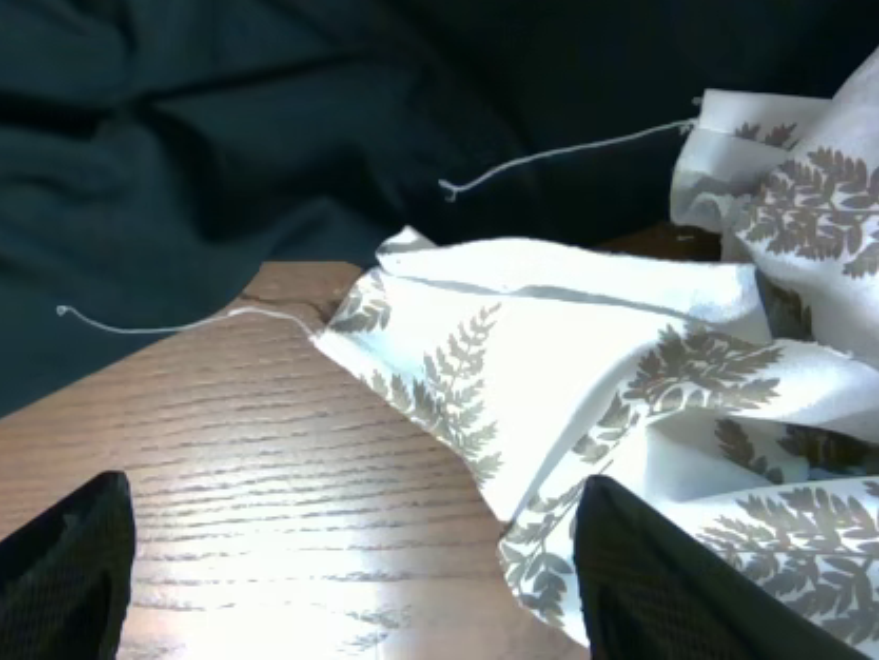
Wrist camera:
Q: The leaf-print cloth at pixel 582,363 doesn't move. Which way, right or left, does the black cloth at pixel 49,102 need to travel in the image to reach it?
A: Right.
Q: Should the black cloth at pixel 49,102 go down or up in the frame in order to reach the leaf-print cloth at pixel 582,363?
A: Down.
